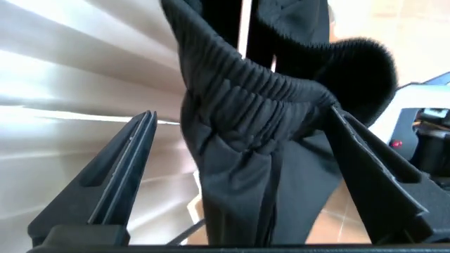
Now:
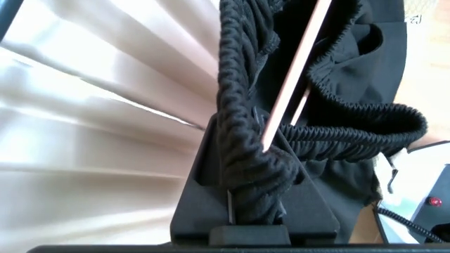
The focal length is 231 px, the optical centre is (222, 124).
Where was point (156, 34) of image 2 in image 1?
[98, 37]
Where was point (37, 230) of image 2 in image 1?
out of view
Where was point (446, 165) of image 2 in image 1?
[402, 110]
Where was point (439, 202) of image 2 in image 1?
[399, 143]
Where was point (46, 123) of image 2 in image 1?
out of view
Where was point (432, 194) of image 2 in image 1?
[393, 137]
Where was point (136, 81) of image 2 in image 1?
[89, 93]
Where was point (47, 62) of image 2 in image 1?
out of view
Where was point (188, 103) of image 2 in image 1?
[152, 102]
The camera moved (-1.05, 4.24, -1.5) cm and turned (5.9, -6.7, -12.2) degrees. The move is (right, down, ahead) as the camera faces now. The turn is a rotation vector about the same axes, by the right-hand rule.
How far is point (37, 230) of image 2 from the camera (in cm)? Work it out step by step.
Same point in image 1: out of view, so can't triangulate
Estimated depth: about 53.3 cm
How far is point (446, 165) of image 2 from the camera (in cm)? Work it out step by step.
Same point in image 1: (402, 110)
Lens distortion: small
Corrected for the turn = (402, 110) rotated by (-5.9, 6.7, 12.2) degrees = (448, 179)
Shift in y = 179 - 165 = 14 px
Pixels from centre = 179 - 124 = 55 px
Depth = (focal length * move down - pixels from centre * move ahead) / shift = (231 * 4.24 - 55 * (-1.5)) / 14 = (979.44 - (-82.5)) / 14 = 1061.94 / 14 = 75.9 cm
